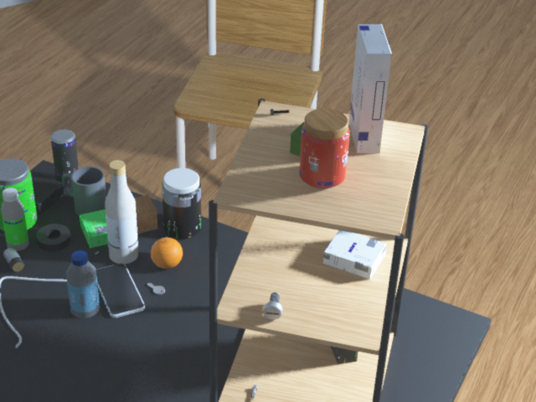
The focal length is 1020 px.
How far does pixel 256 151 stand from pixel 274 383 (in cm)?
47.6

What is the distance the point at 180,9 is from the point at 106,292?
3115mm

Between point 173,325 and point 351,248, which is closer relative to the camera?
point 351,248

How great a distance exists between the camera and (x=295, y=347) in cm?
191.9

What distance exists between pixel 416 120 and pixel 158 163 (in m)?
1.095

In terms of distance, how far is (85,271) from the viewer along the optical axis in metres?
1.918

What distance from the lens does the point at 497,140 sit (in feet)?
13.529

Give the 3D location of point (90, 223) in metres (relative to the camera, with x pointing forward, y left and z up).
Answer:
(2.158, 0.376, -0.047)

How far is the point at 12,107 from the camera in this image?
420.4cm

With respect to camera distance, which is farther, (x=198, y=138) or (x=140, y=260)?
(x=198, y=138)

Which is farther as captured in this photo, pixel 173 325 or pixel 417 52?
pixel 417 52

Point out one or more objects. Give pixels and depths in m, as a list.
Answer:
- can (64, 154): 2.231 m
- bottle (82, 286): 1.926 m

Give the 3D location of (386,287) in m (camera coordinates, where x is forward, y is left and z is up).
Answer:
(1.709, -0.198, -0.145)

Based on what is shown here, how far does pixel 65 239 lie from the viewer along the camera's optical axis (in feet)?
6.987

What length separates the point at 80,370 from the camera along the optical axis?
1.869 meters

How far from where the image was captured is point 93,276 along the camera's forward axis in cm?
193.1

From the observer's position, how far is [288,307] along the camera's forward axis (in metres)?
1.663

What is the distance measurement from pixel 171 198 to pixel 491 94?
261.6cm
